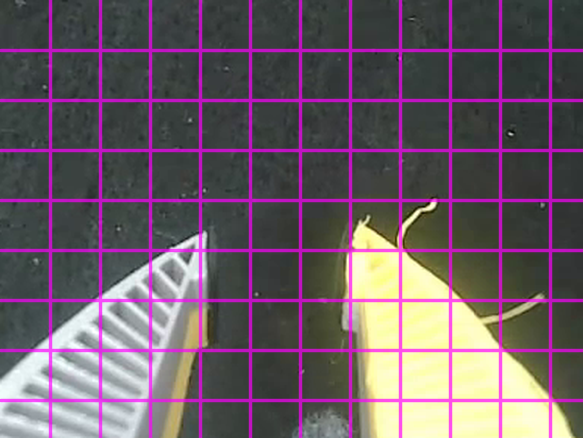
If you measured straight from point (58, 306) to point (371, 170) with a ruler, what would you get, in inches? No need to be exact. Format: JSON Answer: {"estimate_in": 3}
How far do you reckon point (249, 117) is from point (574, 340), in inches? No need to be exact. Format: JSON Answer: {"estimate_in": 4}
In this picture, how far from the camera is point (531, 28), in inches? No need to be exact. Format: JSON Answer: {"estimate_in": 7}
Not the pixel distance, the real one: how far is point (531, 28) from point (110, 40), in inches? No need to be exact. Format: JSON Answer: {"estimate_in": 4}
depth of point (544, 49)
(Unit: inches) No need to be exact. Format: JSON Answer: {"estimate_in": 7}
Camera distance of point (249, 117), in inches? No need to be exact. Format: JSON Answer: {"estimate_in": 6}
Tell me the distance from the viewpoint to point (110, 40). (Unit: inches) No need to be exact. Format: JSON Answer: {"estimate_in": 6}
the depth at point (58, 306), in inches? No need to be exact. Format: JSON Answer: {"estimate_in": 6}
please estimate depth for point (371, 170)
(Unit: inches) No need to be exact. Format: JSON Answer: {"estimate_in": 6}
